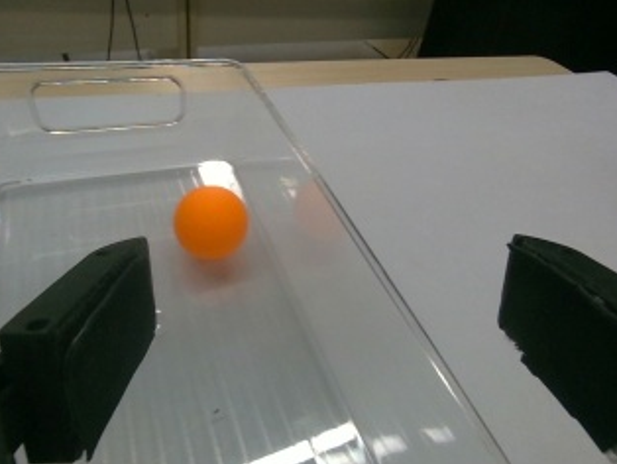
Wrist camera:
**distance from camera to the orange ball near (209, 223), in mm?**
222 mm

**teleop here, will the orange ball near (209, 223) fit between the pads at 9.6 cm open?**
yes

